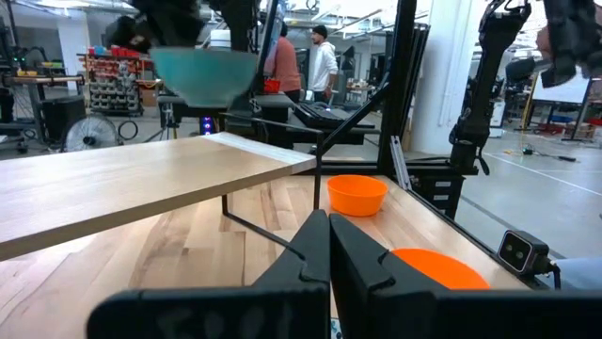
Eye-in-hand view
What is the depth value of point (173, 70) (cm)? Estimated at 32 cm.
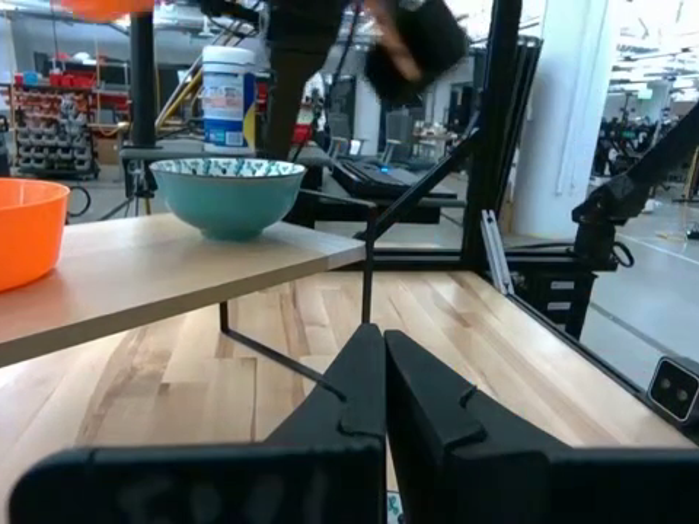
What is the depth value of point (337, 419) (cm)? Estimated at 6 cm.
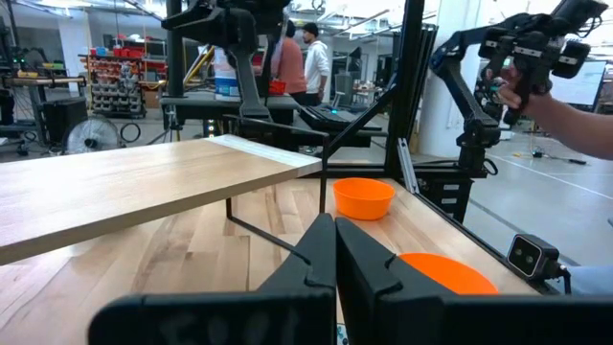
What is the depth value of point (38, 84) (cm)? Estimated at 284 cm.
